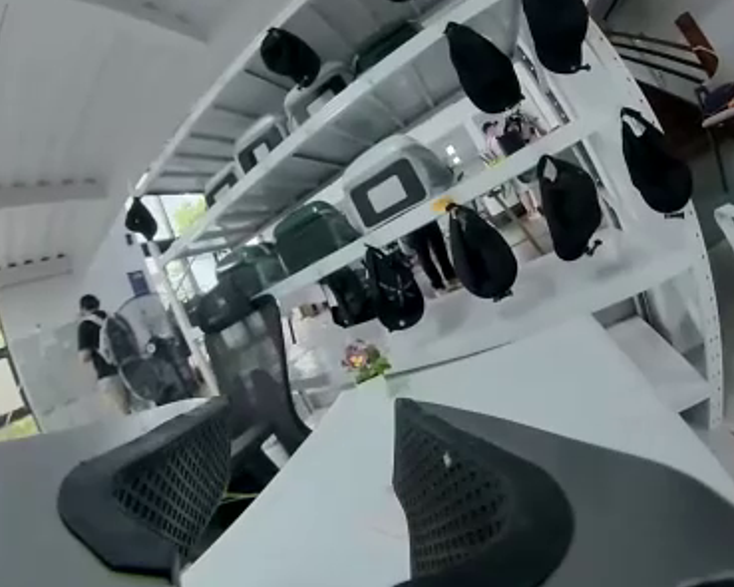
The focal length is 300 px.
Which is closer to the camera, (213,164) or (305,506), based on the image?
(305,506)

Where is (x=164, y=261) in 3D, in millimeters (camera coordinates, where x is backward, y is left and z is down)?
(-1319, 1036, -148)

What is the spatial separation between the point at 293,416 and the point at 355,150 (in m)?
1.142

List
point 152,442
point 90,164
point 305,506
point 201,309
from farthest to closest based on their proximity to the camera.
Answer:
point 90,164 > point 201,309 > point 305,506 > point 152,442

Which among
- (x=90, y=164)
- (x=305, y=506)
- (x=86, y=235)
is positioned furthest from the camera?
(x=86, y=235)

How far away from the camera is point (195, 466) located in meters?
0.074

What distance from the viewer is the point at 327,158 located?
1.231 metres

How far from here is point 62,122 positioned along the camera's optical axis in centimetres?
129.9

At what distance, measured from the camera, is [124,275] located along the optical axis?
3696 mm

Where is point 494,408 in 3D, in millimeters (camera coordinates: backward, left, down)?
(-501, -218, 195)

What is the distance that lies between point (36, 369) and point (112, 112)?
3.079 meters

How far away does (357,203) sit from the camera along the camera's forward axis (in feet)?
3.202

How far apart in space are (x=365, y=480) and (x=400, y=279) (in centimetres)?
53.1

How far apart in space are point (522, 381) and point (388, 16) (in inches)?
55.50

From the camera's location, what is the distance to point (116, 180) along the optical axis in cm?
226.3

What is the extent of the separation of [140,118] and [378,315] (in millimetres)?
2580

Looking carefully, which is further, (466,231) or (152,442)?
(466,231)

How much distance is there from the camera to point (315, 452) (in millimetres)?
600

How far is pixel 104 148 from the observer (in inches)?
72.07

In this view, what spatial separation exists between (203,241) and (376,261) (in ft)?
3.249

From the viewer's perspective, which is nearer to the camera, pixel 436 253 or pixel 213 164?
pixel 213 164

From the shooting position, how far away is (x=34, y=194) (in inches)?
63.06

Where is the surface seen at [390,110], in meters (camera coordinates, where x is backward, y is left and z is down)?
(-1.056, -0.116, -0.700)
